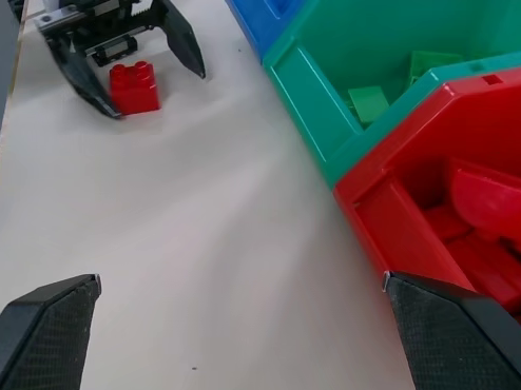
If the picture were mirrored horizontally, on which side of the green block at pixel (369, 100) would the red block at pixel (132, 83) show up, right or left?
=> right
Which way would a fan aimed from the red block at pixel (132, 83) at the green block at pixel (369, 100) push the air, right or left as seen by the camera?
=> right
